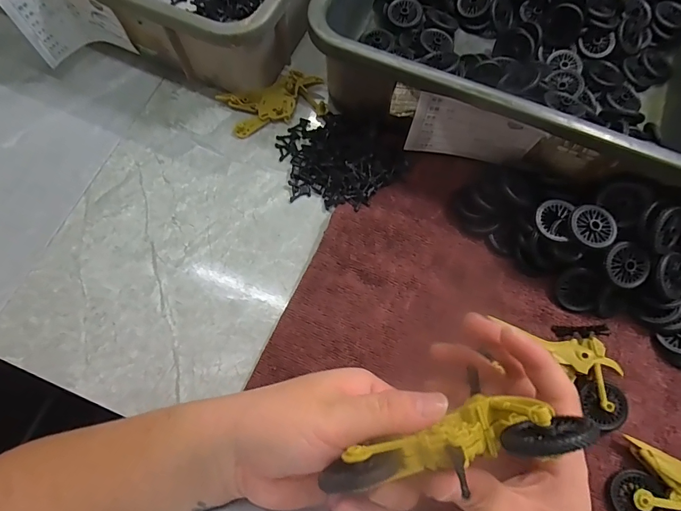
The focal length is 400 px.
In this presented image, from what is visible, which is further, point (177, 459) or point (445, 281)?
point (445, 281)

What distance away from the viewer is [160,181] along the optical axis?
392 millimetres

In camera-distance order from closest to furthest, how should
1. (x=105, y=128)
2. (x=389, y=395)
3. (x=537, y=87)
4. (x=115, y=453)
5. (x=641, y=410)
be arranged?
(x=389, y=395) < (x=115, y=453) < (x=641, y=410) < (x=537, y=87) < (x=105, y=128)

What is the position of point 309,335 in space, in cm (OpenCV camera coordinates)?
(-2.6, 6.7, 33.8)

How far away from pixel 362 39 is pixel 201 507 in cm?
44.1

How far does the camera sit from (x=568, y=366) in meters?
0.318

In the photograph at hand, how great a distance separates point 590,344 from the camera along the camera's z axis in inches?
12.58

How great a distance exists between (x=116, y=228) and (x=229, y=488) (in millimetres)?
265

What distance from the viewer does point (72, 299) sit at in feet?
1.159

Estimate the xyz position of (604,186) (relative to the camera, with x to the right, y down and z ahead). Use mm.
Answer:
(218, -57, 334)

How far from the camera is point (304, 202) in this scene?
0.387m

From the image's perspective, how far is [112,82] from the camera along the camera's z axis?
42.6 centimetres

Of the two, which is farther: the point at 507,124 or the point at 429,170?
the point at 429,170

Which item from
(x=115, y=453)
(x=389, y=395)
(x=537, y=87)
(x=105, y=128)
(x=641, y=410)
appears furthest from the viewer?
(x=105, y=128)

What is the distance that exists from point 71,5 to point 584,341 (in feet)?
1.784

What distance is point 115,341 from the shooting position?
0.343 meters

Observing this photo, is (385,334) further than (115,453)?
Yes

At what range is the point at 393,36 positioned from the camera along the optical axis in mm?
437

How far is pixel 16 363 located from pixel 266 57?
35.0 cm

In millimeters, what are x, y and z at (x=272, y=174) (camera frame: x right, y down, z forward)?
(-67, -80, 397)

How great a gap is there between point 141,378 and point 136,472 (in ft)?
0.403

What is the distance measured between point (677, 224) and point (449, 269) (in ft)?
0.574

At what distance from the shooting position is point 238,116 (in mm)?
416
